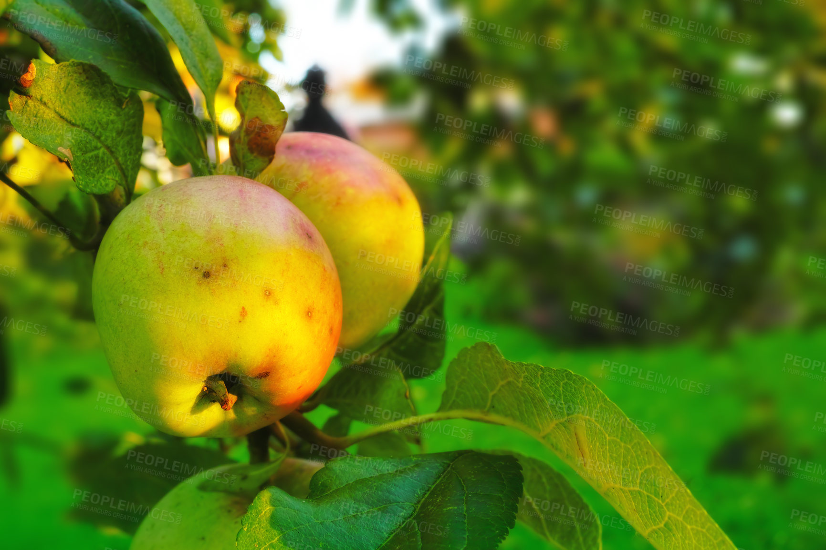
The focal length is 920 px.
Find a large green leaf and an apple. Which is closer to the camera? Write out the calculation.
Large green leaf: at (82, 122), depth ≈ 26.8 cm
Apple: at (215, 307), depth ≈ 24.3 cm
Compare the depths: 24.3 < 26.8
Closer: apple
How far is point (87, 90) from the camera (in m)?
0.268
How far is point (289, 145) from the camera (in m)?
0.316
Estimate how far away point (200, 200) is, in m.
0.254
